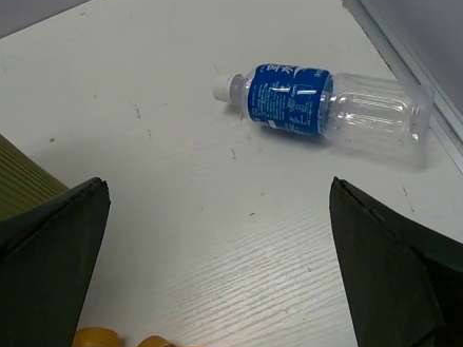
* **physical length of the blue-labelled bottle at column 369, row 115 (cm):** 22
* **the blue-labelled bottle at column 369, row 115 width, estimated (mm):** 60
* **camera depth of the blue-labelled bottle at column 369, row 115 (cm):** 42
